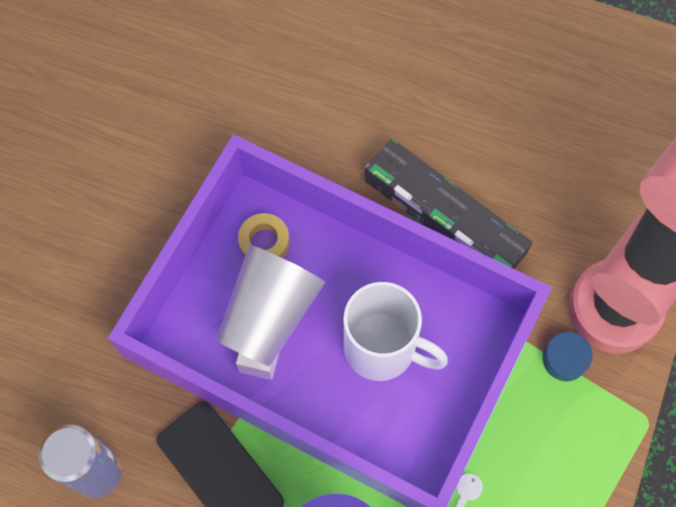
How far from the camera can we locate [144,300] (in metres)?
1.098

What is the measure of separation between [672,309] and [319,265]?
1.292 ft

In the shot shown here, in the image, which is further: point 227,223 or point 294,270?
point 227,223

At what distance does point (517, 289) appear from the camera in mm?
1119

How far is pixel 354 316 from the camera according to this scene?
112.6 cm

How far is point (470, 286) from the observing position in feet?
3.856

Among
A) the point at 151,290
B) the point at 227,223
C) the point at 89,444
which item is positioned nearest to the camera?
the point at 89,444

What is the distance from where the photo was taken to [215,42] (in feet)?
4.217

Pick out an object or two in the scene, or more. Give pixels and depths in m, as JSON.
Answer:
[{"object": "mug", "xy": [386, 331], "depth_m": 1.154}]

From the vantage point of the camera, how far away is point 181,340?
45.50 inches

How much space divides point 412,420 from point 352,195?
0.248 meters

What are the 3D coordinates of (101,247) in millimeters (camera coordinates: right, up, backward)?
(-268, 7, -1196)

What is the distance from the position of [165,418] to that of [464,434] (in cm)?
31.9

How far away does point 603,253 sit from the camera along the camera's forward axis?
3.910 ft

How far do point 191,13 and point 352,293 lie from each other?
41.1cm

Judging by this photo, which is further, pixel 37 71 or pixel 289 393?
pixel 37 71

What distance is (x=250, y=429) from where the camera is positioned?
1.126 meters

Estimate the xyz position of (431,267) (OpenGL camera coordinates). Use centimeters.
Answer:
(10.4, -1.5, -118.3)
